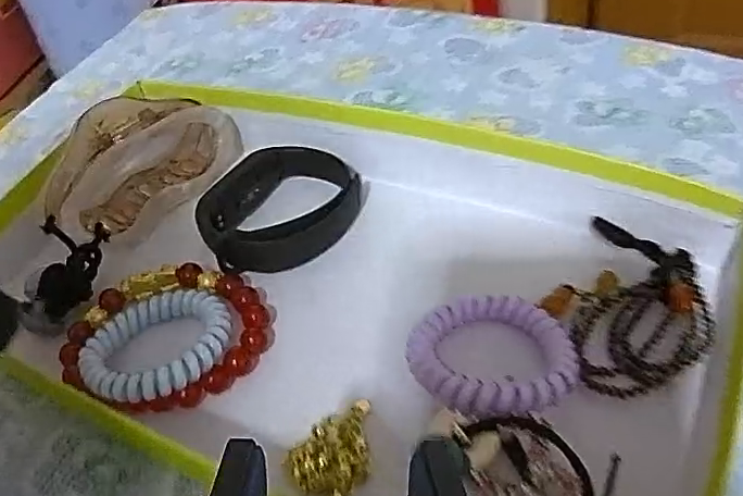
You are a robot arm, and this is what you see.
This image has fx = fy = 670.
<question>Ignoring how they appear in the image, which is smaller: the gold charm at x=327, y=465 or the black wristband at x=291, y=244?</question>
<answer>the gold charm</answer>
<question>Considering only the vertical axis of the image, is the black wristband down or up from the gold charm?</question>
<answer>up</answer>
